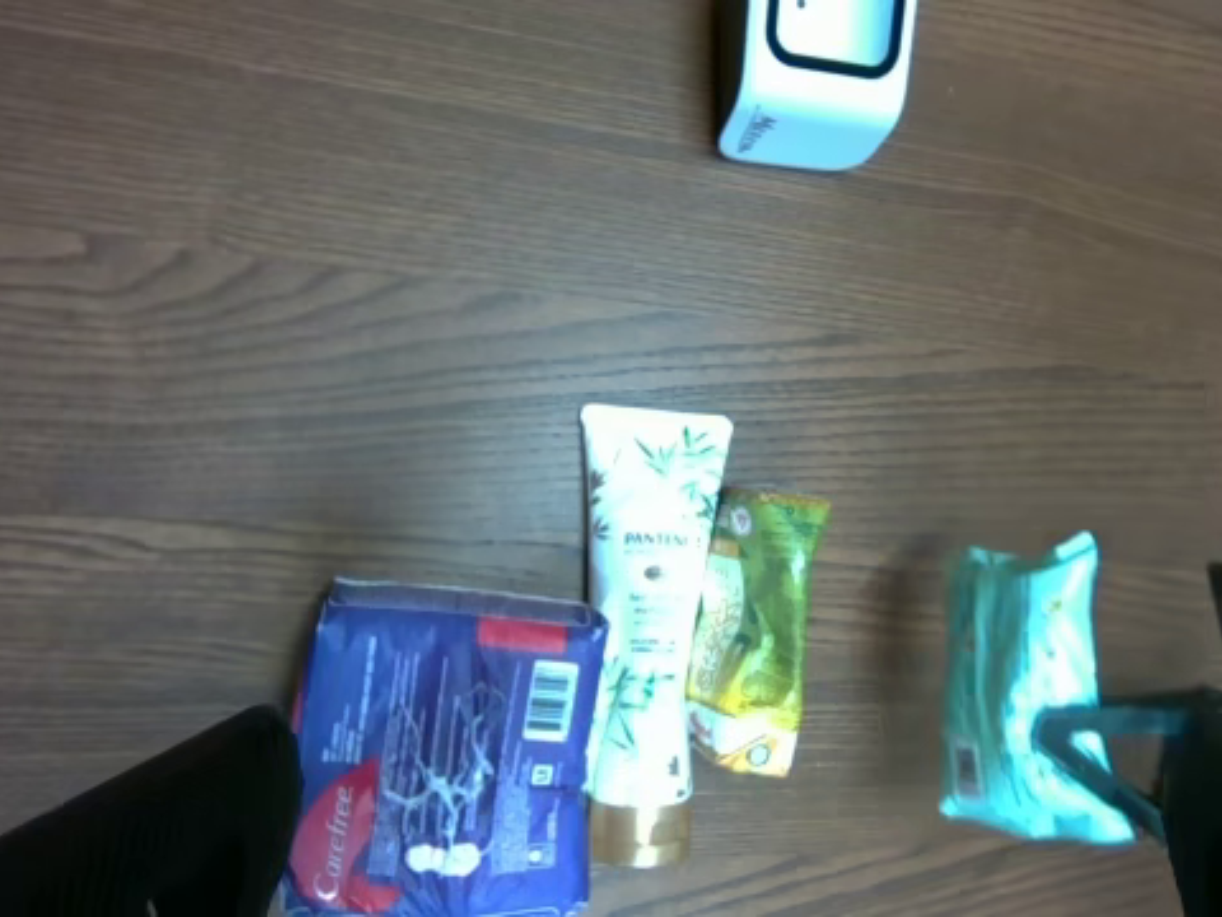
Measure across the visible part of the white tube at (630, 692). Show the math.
True size: about 21.2 cm
Opposite edges: (615, 862), (657, 410)
Size in pixels = sqrt((657 - 615)^2 + (862 - 410)^2) = 454 px
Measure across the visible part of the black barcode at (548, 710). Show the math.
True size: about 3.3 cm
Opposite edges: (544, 740), (557, 662)
Size in pixels = sqrt((557 - 544)^2 + (740 - 662)^2) = 79 px
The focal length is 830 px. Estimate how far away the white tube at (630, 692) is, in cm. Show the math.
Distance from the camera = focal length * true size / size in pixels = 830 * 21.2 / 454 = 38.8 cm
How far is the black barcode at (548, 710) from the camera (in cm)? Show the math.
Distance from the camera = focal length * true size / size in pixels = 830 * 3.3 / 79 = 34.7 cm
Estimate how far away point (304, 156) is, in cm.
38.9
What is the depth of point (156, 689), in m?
0.354
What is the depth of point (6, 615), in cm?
33.9
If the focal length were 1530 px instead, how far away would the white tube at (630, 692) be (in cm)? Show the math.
Distance from the camera = focal length * true size / size in pixels = 1530 * 21.2 / 454 = 71.4 cm
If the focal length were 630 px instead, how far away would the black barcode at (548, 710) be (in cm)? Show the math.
Distance from the camera = focal length * true size / size in pixels = 630 * 3.3 / 79 = 26.3 cm
